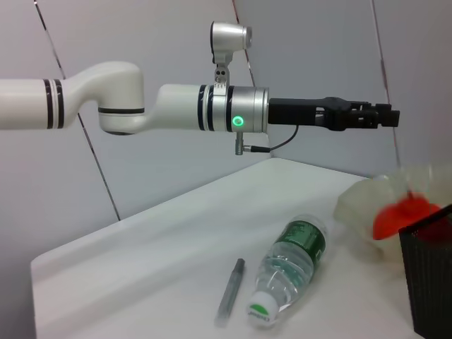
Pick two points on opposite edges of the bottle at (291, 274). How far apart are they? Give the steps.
True span ≈ 5.9 cm
Opposite edges: (263, 260), (308, 283)
Span in pixels = √((308 − 263)² + (283 − 260)²) = 51 px
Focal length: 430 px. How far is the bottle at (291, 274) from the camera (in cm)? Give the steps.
Distance = focal length × true span / span in pixels = 430 × 5.9 / 51 = 49.7 cm
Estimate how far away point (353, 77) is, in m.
0.73
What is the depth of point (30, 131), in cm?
84.7
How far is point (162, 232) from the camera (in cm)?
80.7
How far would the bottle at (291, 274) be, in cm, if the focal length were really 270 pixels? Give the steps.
Distance = focal length × true span / span in pixels = 270 × 5.9 / 51 = 31.2 cm
